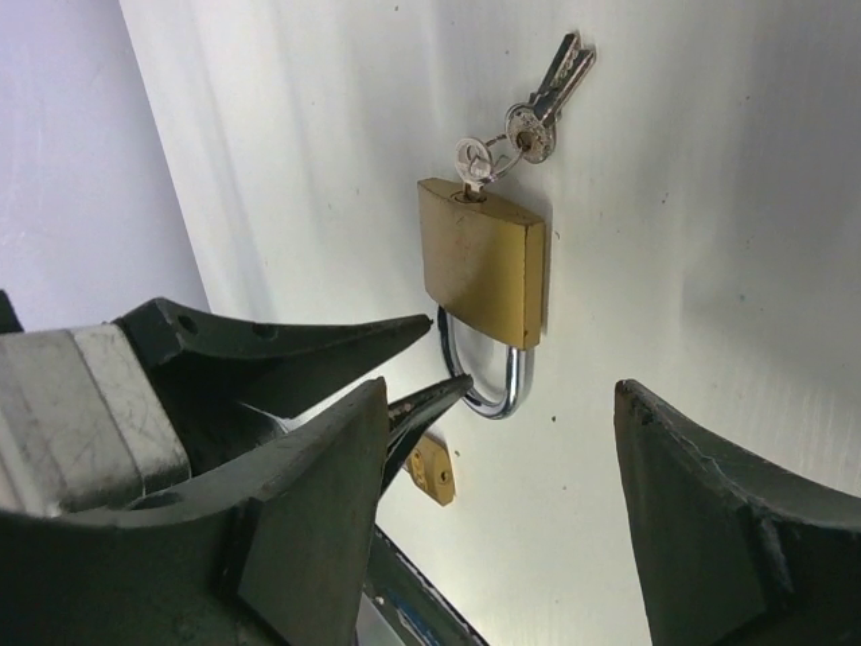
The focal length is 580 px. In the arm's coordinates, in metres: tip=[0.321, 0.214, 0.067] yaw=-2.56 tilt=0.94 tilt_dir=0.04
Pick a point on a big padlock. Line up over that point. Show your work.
Big padlock: at (482, 234)
Spot straight below the gripper: (644, 324)
Gap right in the image ≈ -0.063 m
Gap up in the image ≈ 0.017 m
Image right, in the arm's axes = (cos(yaw), sin(yaw)) = (cos(-2.56), sin(-2.56)) = (-0.836, -0.549)
Image up, in the arm's axes = (-sin(yaw), cos(yaw)) = (0.549, -0.836)
Move = gap right · image right + gap up · image up = -0.063 · (-0.836, -0.549) + 0.017 · (0.549, -0.836) = (0.062, 0.020) m
New position = tip + move = (0.321, 0.214) + (0.062, 0.020) = (0.383, 0.234) m
Distance to move = √(0.062² + 0.020²) = 0.065 m
Lined up already (within 0.02 m)? 0.065 ≥ 0.02, so no
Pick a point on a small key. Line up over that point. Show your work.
Small key: at (530, 120)
Spot straight below the gripper: (644, 324)
Gap right in the image ≈ -0.049 m
Gap up in the image ≈ 0.057 m
Image right, in the arm's axes = (cos(yaw), sin(yaw)) = (cos(-2.56), sin(-2.56)) = (-0.836, -0.549)
Image up, in the arm's axes = (-sin(yaw), cos(yaw)) = (0.549, -0.836)
Move = gap right · image right + gap up · image up = -0.049 · (-0.836, -0.549) + 0.057 · (0.549, -0.836) = (0.072, -0.021) m
New position = tip + move = (0.321, 0.214) + (0.072, -0.021) = (0.393, 0.193) m
Distance to move = √(0.072² + (-0.021)²) = 0.075 m
Lined up already (within 0.02 m)? 0.075 ≥ 0.02, so no
